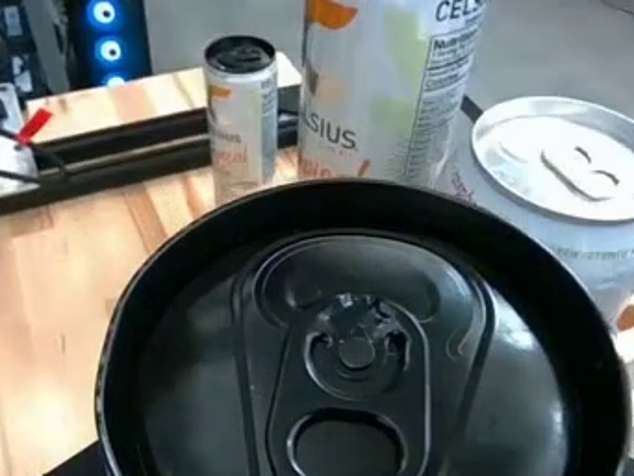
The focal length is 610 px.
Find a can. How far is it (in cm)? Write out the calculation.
Location: (358, 400)
Edges: (99, 424), (629, 424)
Size in pixels = 629 − 99 = 530 px
Actual size ≈ 6.5 cm
Depth = focal length × actual size / size in pixels = 610 × 6.5 / 530 = 7.5 cm
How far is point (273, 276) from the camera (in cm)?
8.7
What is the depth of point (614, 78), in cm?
233.2
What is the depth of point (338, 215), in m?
0.097
